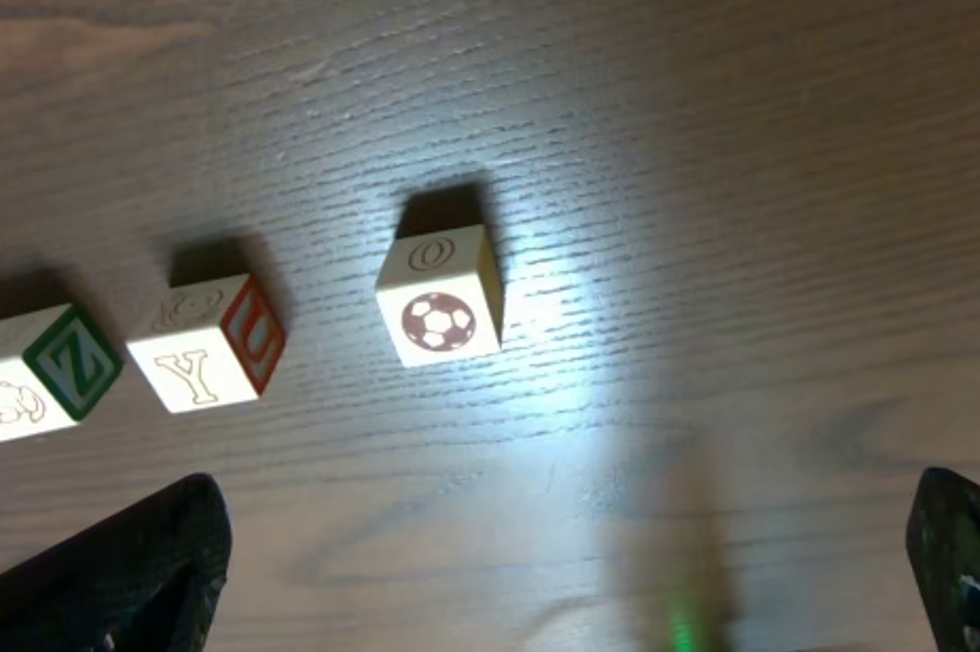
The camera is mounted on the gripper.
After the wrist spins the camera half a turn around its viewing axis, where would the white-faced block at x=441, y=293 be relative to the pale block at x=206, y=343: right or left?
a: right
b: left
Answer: b
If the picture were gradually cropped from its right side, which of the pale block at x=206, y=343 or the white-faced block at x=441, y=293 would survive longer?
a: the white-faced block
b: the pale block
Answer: b
